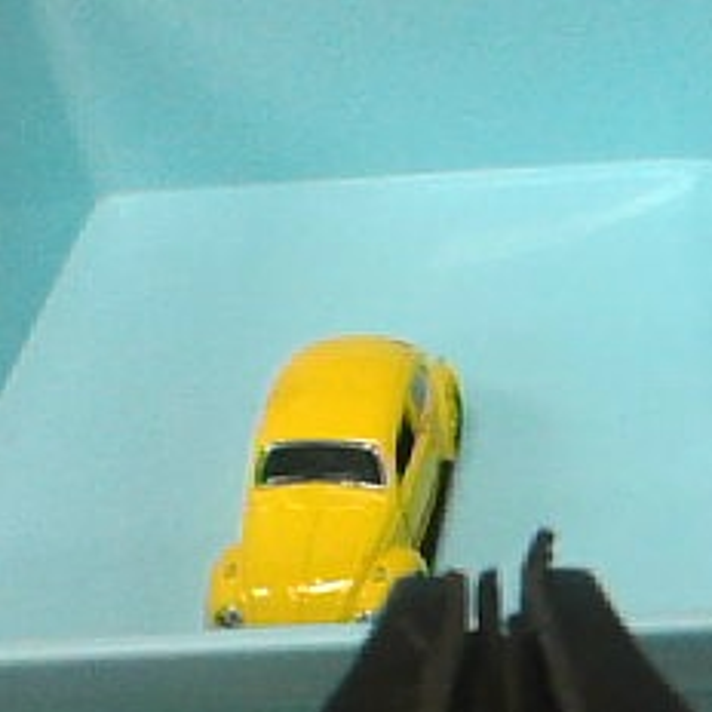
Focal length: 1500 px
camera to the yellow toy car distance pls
approx. 339 mm
